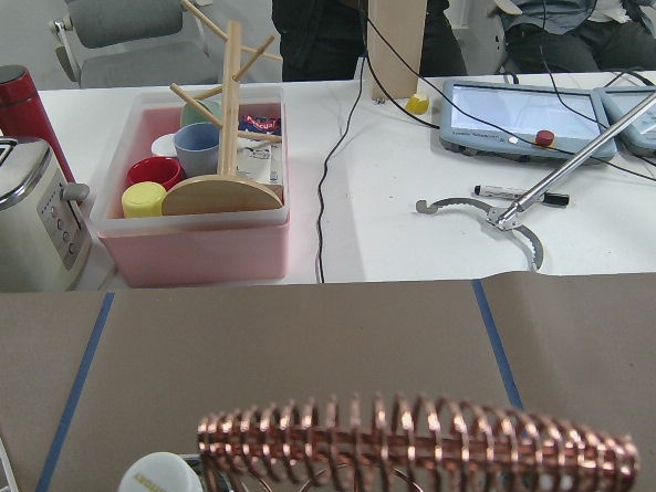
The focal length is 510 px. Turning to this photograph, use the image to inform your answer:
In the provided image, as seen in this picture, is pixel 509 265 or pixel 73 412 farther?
pixel 509 265

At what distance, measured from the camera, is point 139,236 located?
61.8 cm

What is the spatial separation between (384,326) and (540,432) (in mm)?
397

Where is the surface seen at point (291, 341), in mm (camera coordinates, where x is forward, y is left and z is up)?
(510, 36, -95)

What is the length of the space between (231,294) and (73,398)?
7.07 inches

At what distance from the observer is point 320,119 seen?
102.0 cm

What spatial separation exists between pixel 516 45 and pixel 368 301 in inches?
64.82

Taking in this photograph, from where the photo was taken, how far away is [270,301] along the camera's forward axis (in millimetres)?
548

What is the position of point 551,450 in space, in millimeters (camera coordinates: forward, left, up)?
(125, -54, -50)

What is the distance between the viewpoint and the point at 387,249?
29.67 inches

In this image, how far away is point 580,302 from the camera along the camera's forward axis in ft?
1.785

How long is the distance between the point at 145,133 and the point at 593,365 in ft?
2.287

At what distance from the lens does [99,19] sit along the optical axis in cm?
193.7

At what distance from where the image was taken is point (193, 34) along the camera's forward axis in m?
2.070

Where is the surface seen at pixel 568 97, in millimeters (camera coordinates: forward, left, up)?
(1005, -464, 287)

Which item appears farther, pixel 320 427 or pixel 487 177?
pixel 487 177

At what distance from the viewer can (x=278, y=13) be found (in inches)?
51.47

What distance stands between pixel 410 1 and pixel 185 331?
0.748 metres

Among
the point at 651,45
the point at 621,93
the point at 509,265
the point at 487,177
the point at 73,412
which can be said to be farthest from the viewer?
the point at 651,45

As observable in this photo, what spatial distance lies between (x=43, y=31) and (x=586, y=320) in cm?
238.3

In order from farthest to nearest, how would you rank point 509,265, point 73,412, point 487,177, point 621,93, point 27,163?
point 621,93 > point 487,177 > point 509,265 > point 27,163 > point 73,412

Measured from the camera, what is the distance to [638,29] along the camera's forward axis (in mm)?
1732

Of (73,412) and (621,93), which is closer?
(73,412)
